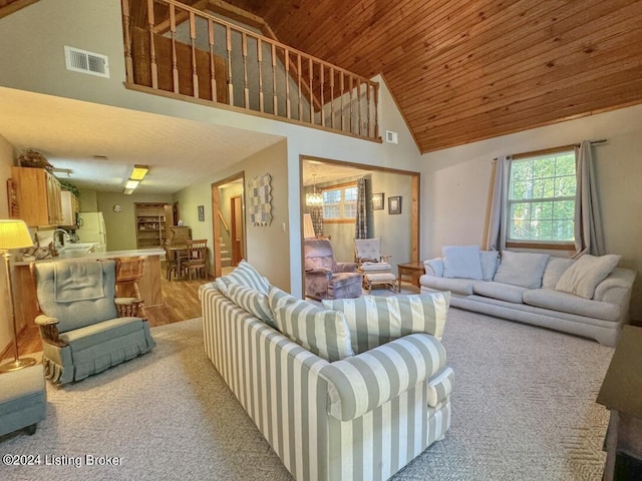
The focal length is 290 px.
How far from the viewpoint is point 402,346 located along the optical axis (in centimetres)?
135

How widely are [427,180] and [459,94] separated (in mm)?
1678

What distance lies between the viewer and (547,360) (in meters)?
2.63

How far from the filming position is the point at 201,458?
1.58m

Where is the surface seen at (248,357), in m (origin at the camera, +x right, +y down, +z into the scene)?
(-0.44, 0.70, 1.73)

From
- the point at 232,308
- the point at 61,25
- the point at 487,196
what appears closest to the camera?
the point at 232,308

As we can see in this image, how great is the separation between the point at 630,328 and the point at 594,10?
2.98m

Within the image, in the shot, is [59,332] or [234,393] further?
[59,332]

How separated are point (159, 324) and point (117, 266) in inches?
40.8

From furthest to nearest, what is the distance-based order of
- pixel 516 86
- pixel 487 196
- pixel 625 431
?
pixel 487 196, pixel 516 86, pixel 625 431

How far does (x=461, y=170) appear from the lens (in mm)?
5062

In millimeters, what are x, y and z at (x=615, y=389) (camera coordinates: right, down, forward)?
(1371, 694, 1346)

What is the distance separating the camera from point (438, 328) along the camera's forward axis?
154 centimetres

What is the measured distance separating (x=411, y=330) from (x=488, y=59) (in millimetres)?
3848

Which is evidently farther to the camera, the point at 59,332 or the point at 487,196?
the point at 487,196

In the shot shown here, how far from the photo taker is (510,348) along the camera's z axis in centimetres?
288

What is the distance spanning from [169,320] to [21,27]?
10.4ft

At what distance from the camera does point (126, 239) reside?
904cm

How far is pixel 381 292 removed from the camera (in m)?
5.32

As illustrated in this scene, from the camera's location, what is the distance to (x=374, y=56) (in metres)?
4.50

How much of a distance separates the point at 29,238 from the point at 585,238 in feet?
19.9

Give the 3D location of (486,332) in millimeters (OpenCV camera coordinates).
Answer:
(1881, 1046, 3293)

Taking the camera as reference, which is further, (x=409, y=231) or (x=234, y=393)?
(x=409, y=231)
